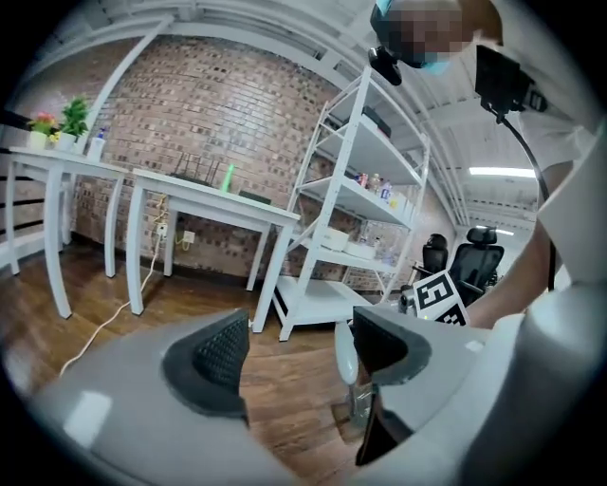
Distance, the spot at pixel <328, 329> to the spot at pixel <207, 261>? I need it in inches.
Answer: about 46.9 inches
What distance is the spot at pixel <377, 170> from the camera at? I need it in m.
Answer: about 1.240 metres
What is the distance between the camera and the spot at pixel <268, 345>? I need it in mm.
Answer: about 715 millimetres
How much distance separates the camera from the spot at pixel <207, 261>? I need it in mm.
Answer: about 1091 millimetres
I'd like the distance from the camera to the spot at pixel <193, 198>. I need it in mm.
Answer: about 500 millimetres
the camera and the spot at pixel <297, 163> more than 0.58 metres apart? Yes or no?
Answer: yes
